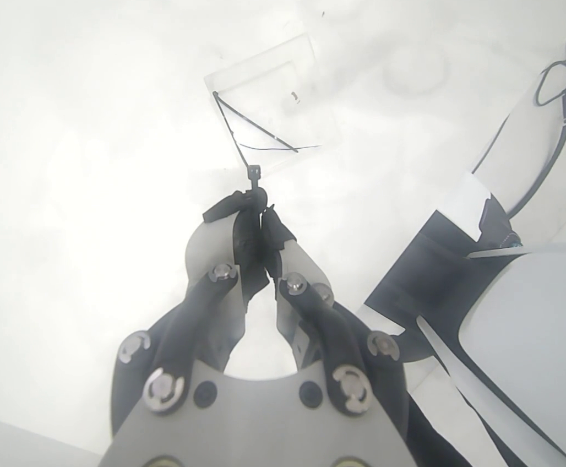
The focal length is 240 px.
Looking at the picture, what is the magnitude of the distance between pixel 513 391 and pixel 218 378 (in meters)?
0.32

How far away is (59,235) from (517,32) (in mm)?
520

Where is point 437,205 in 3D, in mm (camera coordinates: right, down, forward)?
(179, -35, 303)

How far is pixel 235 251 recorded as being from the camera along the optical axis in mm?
108

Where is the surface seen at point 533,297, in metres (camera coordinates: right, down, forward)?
(0.246, 0.062, 0.272)

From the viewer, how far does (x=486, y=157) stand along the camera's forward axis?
1083mm

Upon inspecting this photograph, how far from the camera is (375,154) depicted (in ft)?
0.89

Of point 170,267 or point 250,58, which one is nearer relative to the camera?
point 250,58

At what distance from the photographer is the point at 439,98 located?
27.0cm

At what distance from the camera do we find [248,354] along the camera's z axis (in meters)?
0.31

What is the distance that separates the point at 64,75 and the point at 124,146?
75 mm

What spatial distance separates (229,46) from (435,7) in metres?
0.21

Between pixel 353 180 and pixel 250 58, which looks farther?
pixel 353 180

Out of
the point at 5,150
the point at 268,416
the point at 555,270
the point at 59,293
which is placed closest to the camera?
the point at 268,416

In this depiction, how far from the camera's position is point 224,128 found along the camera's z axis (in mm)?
234

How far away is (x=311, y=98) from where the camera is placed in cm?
24.3

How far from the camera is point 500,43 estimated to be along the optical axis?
0.27 m
